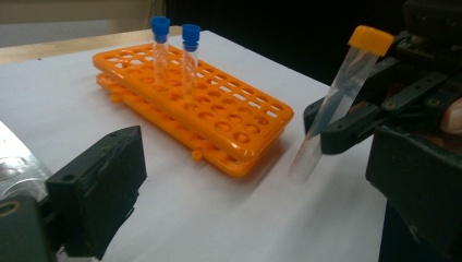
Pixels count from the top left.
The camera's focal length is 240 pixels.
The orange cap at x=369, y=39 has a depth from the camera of 12.5 centimetres.
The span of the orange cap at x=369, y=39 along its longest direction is 2.0 centimetres.
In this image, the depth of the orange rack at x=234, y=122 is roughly 25.1 centimetres.
